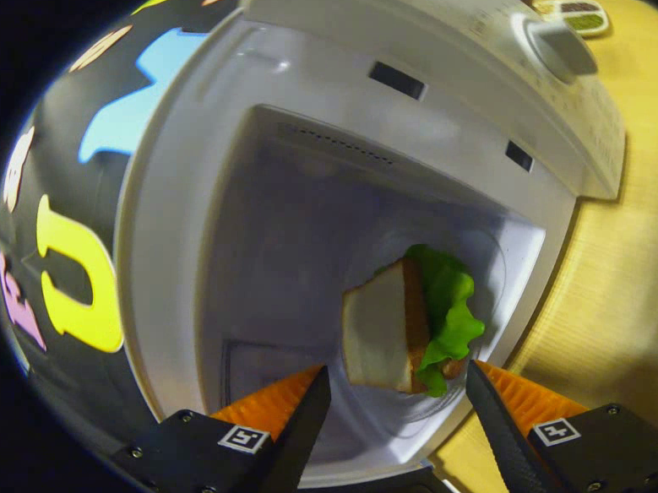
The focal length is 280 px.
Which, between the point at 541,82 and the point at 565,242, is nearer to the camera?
the point at 541,82

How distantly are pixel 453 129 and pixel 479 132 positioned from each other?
0.016m

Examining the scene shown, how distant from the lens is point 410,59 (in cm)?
7.3

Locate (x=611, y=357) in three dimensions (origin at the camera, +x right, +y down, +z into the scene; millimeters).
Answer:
(183, 87, 89)

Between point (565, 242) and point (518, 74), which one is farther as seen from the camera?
point (565, 242)

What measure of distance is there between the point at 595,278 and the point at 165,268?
0.805 ft

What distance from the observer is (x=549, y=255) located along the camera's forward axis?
139mm

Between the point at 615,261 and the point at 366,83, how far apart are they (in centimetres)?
20.1

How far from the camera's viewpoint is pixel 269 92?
7.2cm

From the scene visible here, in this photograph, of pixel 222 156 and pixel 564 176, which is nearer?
pixel 222 156

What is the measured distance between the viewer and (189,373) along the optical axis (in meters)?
0.095

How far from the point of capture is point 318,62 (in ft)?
0.227

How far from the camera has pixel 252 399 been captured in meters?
0.102

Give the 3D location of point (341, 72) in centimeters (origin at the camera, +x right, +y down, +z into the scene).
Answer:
(0.0, -6.7, 7.5)

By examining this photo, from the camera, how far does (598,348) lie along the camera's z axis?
0.102 meters

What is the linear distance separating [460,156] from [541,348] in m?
0.180

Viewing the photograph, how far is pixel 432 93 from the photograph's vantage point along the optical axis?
3.36 inches

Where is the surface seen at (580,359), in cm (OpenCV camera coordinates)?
(17.3, 9.4, 11.2)

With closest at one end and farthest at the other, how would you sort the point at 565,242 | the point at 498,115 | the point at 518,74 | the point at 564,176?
the point at 518,74
the point at 498,115
the point at 564,176
the point at 565,242

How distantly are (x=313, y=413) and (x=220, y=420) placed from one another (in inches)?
1.98

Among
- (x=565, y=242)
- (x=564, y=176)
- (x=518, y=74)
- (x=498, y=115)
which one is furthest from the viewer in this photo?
(x=565, y=242)

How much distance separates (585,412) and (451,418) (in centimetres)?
16.7

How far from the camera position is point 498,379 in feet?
0.326
